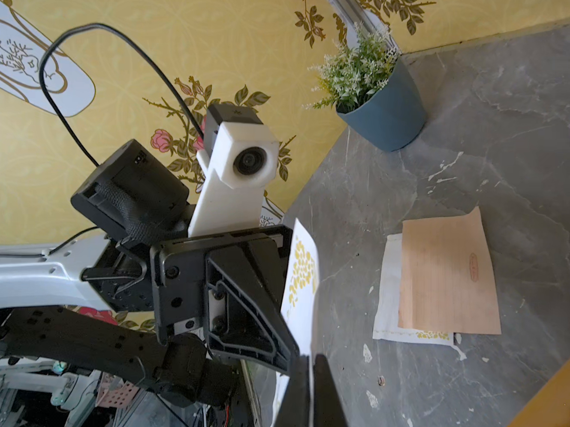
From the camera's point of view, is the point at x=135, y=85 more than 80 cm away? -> No
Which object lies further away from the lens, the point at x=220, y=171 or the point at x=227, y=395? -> point at x=227, y=395
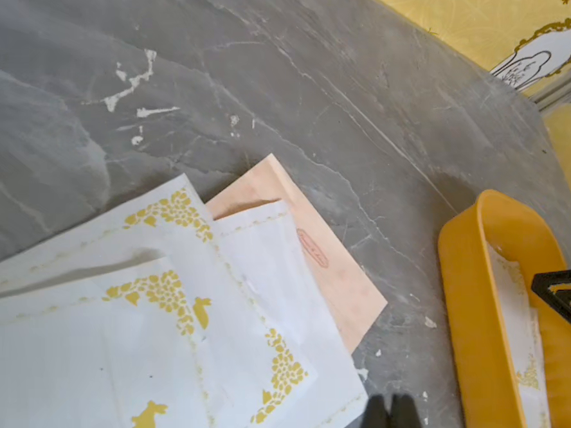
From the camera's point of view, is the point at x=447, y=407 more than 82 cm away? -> No
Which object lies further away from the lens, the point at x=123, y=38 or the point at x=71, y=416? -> point at x=123, y=38
